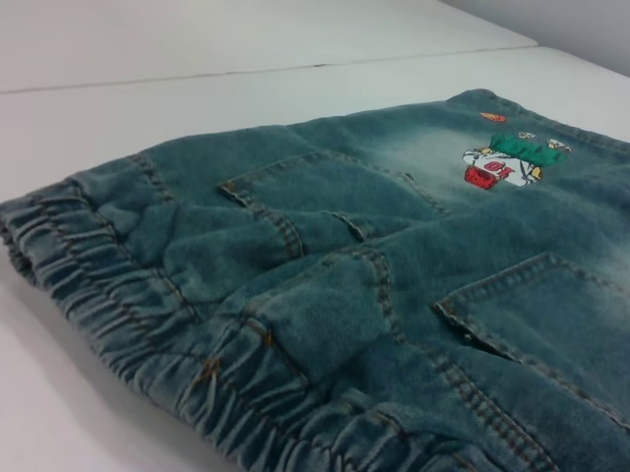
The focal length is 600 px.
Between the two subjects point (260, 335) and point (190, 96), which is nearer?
point (260, 335)

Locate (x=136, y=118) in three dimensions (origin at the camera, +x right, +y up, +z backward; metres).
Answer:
(-0.124, 0.087, -0.434)

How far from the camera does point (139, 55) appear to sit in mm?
541

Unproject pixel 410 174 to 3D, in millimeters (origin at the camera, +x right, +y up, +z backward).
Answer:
(75, 47, -436)

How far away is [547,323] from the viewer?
310 mm

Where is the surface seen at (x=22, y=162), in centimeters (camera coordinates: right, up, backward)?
(-16.8, 4.5, -35.5)

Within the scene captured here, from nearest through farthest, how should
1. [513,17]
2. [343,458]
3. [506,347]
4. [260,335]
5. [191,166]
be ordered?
[343,458] → [260,335] → [506,347] → [191,166] → [513,17]

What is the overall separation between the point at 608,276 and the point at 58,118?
14.37 inches

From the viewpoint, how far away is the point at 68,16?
591mm

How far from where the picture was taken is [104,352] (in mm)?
243

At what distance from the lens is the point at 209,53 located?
584 millimetres

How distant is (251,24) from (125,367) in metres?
0.548

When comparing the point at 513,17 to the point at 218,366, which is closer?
the point at 218,366

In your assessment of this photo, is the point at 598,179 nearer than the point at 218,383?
No

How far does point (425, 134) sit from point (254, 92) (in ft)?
0.498

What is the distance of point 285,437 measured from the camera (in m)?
0.221

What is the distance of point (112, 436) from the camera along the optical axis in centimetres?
22.2

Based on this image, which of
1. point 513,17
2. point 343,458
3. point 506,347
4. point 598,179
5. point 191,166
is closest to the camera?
point 343,458

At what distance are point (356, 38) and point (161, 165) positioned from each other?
463 mm

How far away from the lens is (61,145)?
38.1 centimetres

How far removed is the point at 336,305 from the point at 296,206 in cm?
11.0

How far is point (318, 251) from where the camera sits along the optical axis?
0.307 m

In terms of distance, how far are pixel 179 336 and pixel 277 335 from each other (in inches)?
1.63
